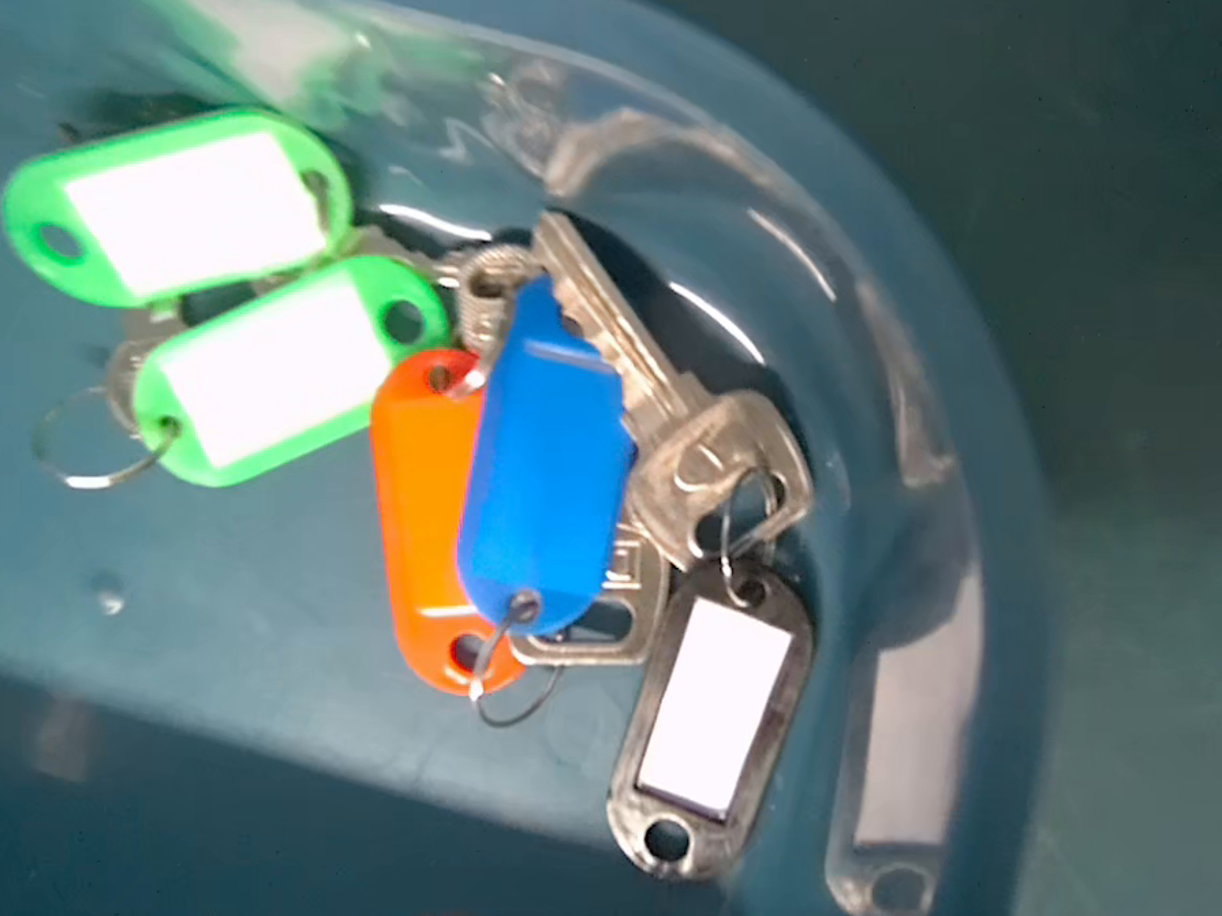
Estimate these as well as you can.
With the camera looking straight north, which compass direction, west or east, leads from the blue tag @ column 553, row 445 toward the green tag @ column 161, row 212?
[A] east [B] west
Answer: B
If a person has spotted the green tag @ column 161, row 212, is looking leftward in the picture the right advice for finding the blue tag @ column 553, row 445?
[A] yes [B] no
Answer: B
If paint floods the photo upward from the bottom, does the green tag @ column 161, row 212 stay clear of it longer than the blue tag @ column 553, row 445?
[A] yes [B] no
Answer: A
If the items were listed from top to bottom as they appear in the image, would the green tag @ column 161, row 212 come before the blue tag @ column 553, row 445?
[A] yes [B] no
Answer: A
